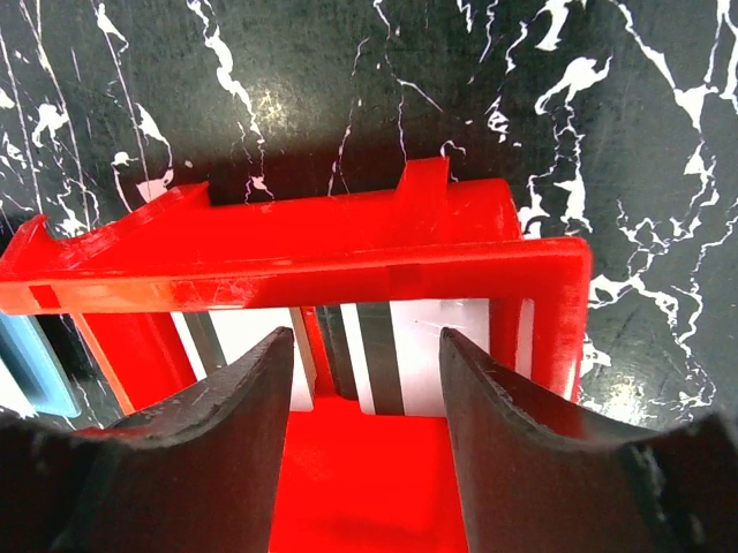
point (91,335)-point (338,194) closer to camera	Point (91,335).
point (203,86) distance from point (107,342)	9.3 centimetres.
point (701,120) distance from lens	13.6 centimetres.
